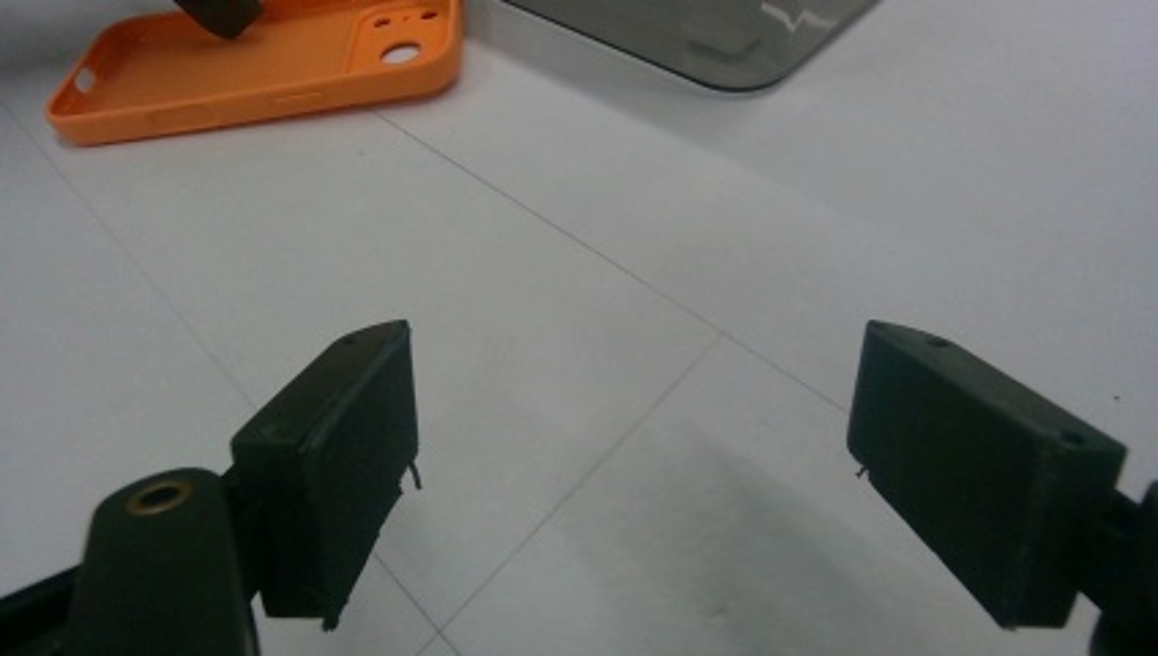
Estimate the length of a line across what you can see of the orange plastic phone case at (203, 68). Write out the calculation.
Real size ≈ 15.5 cm
Endpoints: (57, 89), (460, 32)
Size in the image = √((460 − 57)² + (89 − 32)²) = 407 px
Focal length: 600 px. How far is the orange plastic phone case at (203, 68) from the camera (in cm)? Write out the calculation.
Depth = focal length × real size / size in the image = 600 × 15.5 / 407 = 22.9 cm
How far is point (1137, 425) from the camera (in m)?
0.13
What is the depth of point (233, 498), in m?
0.06
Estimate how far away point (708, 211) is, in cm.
17.4
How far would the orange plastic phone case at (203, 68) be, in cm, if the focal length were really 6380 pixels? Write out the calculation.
Depth = focal length × real size / size in the image = 6380 × 15.5 / 407 = 243.0 cm
